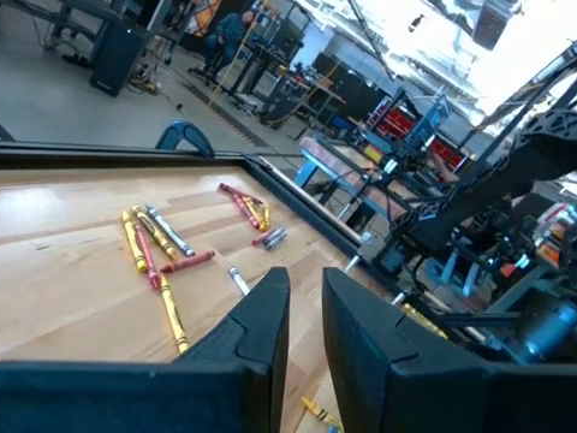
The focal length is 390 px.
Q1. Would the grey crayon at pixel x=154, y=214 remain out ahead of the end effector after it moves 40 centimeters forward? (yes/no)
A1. No.

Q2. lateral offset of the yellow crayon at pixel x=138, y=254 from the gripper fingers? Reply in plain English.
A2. 14.5 centimeters to the left.

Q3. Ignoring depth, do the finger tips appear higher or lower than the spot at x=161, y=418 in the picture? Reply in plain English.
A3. The finger tips are higher in the picture.

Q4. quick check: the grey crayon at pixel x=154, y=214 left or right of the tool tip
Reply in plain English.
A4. Confirmed: left.

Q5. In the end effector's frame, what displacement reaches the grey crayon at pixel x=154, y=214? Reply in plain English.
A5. Shift 15.1 centimeters to the left, 9.6 centimeters down and 33.7 centimeters forward.

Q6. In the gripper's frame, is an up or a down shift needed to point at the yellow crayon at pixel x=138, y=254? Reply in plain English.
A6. Go down.

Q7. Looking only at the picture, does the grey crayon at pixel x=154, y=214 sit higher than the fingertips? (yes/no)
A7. Yes.

